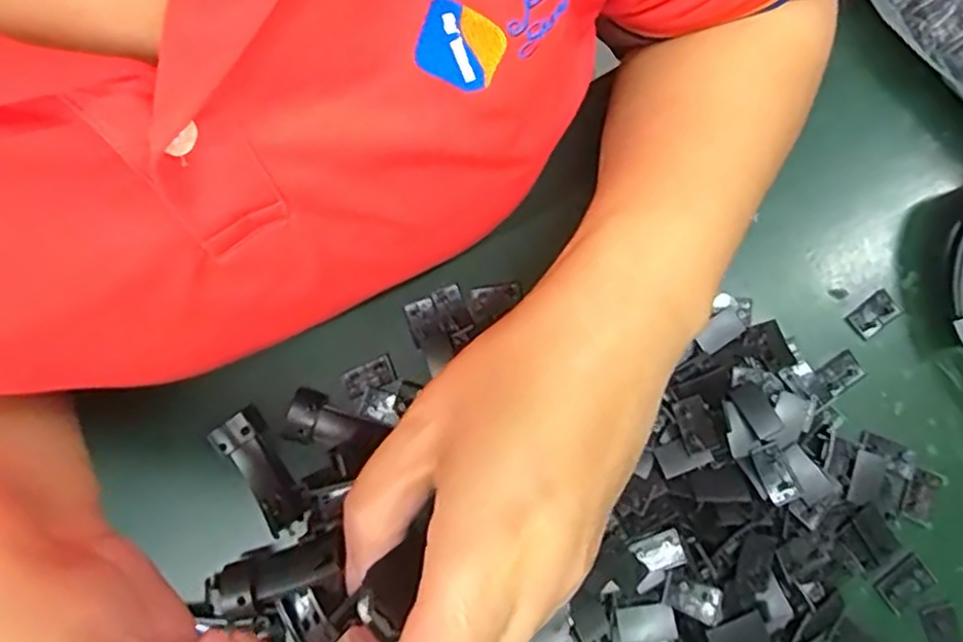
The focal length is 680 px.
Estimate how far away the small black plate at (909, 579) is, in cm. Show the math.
Edge pixels: (883, 601), (925, 566)
Real size ≈ 2.6 cm
Apparent size = √((925 - 883)² + (601 - 566)²) = 55 px
Depth = focal length · real size / apparent size = 680 · 2.6 / 55 = 32.1 cm
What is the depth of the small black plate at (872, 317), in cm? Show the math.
Edge pixels: (853, 330), (892, 298)
Real size ≈ 2.6 cm
Apparent size = √((892 - 853)² + (330 - 298)²) = 50 px
Depth = focal length · real size / apparent size = 680 · 2.6 / 50 = 35.4 cm
